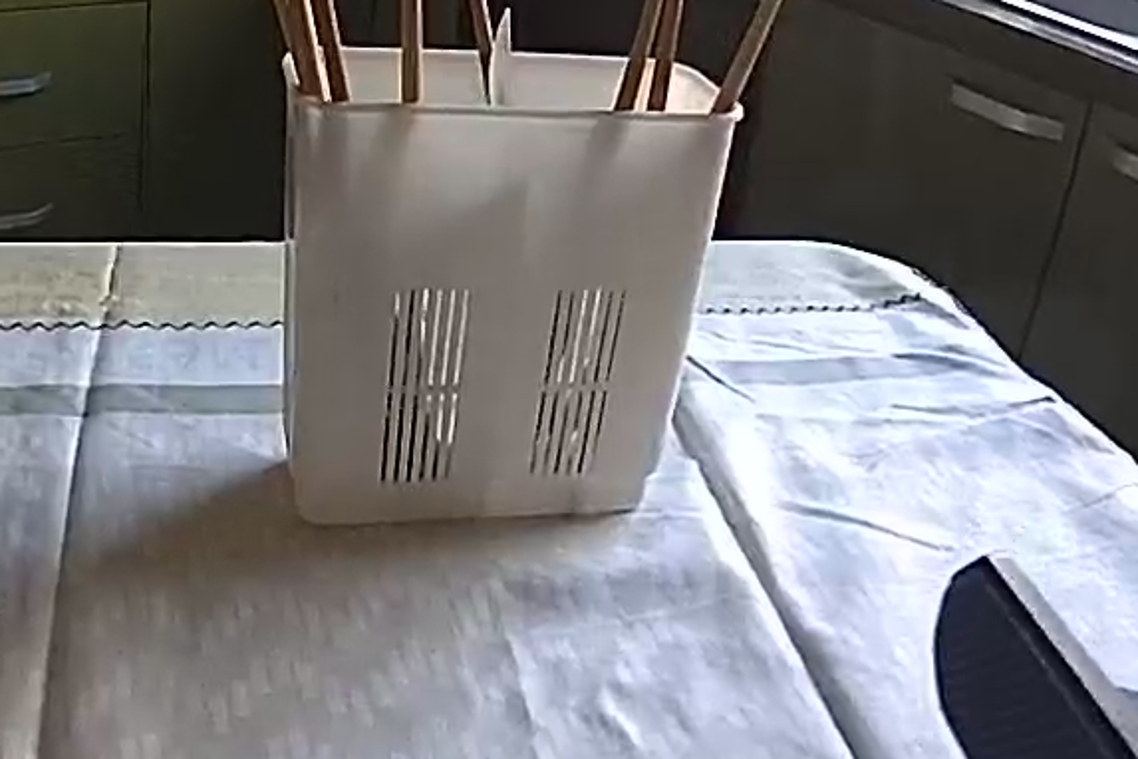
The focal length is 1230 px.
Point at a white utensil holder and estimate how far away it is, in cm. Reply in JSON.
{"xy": [491, 271], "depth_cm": 39.0}
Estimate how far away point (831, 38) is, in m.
1.214
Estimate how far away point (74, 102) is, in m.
1.855
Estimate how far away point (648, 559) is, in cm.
41.7
